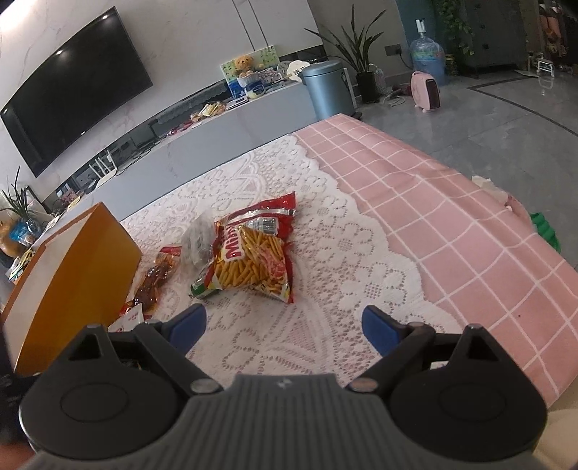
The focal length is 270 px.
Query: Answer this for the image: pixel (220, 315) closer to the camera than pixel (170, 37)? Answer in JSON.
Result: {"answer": true}
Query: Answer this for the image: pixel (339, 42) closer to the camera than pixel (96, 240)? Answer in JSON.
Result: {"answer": false}
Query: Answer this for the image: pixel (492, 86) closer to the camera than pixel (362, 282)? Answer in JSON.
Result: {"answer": false}
